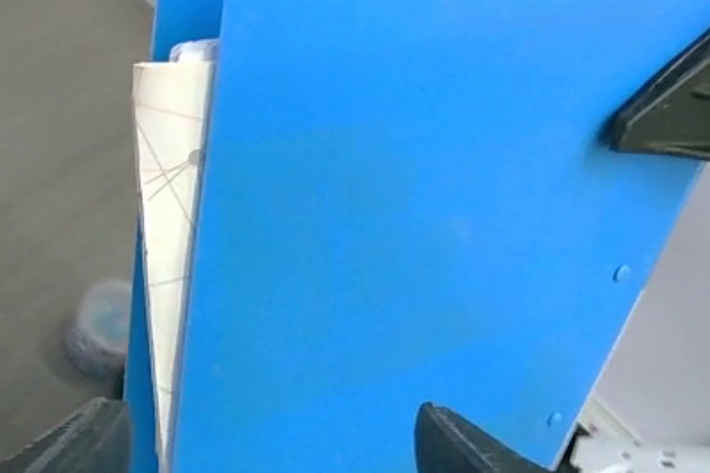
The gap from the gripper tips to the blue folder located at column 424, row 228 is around 112 mm.
